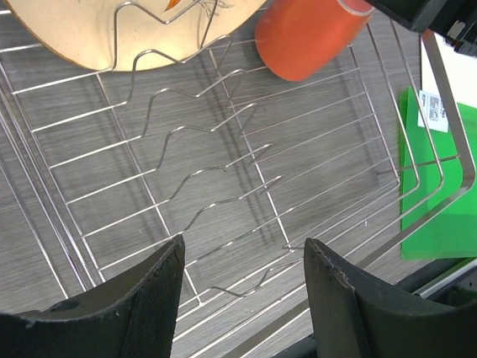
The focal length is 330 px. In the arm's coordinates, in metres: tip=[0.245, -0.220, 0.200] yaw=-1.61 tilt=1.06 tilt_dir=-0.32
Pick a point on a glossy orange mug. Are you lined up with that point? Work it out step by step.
Glossy orange mug: pixel (301, 34)
Going straight down, the gripper lands at: (160, 244)
Error right in the picture ≈ 0.098 m
Error up in the picture ≈ 0.186 m
Picture right, in the arm's axes = (cos(yaw), sin(yaw)) = (cos(-1.61), sin(-1.61)) = (-0.039, -0.999)
Picture up, in the arm's axes = (-sin(yaw), cos(yaw)) = (0.999, -0.039)
Move = error right · picture right + error up · picture up = 0.098 · (-0.039, -0.999) + 0.186 · (0.999, -0.039) = (0.182, -0.105) m
New position = tip + move = (0.245, -0.220) + (0.182, -0.105) = (0.427, -0.325) m
Distance to move = √(0.182² + (-0.105)²) = 0.210 m
Lined up (within 0.02 m)? 0.210 ≥ 0.02, so no
